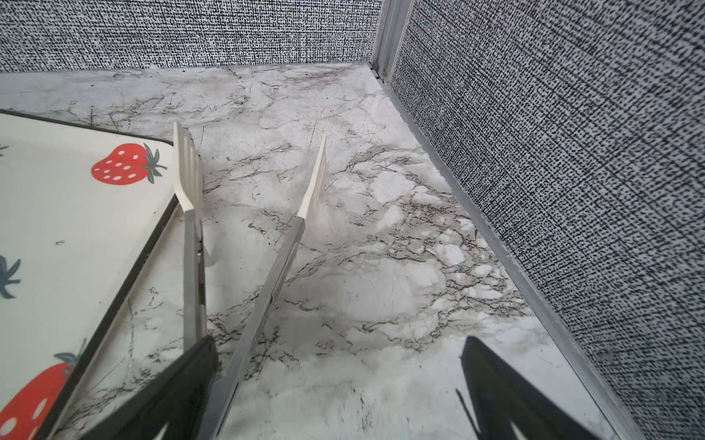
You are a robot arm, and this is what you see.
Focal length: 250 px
1. Which is nearer to us in this shot, the strawberry-print tray at x=57, y=198 or the surface at x=49, y=330?
The surface at x=49, y=330.
2. How far would I have to move to get from the strawberry-print tray at x=57, y=198 to the surface at x=367, y=74 in a straight line?
16.4 inches.
3. Which is farther away in this picture, the surface at x=141, y=261 or the surface at x=367, y=74?
The surface at x=367, y=74.
4. please estimate depth for the surface at x=339, y=210
10.3 inches.
